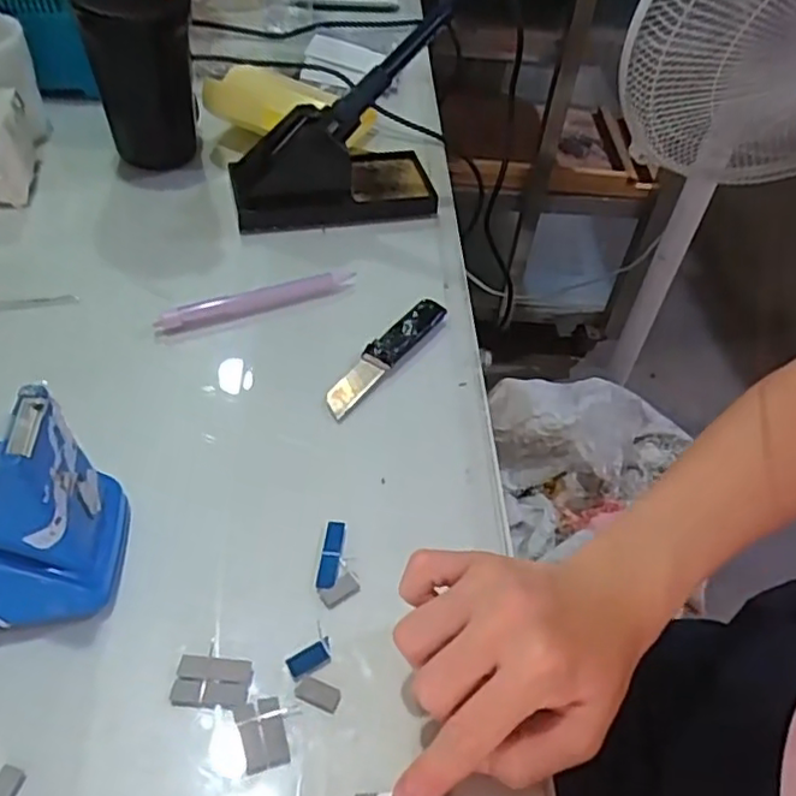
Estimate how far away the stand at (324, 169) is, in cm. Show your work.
Edges: (229, 176), (419, 160)
True size across the view ≈ 15.2 cm
Size in pixels = √((419 - 229)² + (176 - 160)²) = 191 px
Focal length ≈ 720 px
Distance from the camera = focal length × true size / size in pixels = 720 × 15.2 / 191 = 57.3 cm
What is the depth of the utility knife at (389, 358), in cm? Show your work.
Edges: (328, 408), (436, 301)
True size across the view ≈ 9.9 cm
Size in pixels = √((436 - 328)² + (408 - 301)²) = 152 px
Distance from the camera = focal length × true size / size in pixels = 720 × 9.9 / 152 = 46.9 cm
